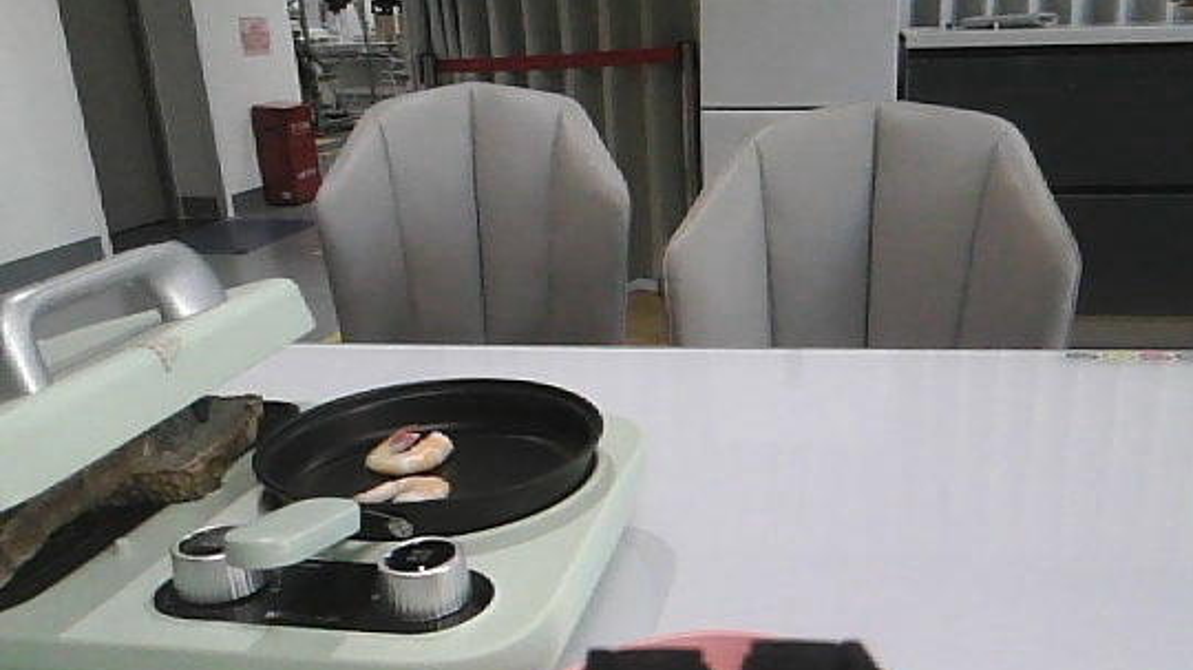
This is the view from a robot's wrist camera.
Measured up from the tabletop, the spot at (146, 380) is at 5.0 inches.
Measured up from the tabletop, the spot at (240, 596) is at 2.5 inches.
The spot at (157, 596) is 2.4 inches above the tabletop.
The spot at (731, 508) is 0.0 inches above the tabletop.
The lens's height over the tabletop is 10.6 inches.
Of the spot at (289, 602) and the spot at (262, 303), the spot at (262, 303) is higher.
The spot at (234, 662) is 2.1 inches above the tabletop.
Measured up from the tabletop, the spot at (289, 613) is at 2.4 inches.
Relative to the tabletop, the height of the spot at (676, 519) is 0.0 inches.
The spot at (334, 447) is 2.5 inches above the tabletop.
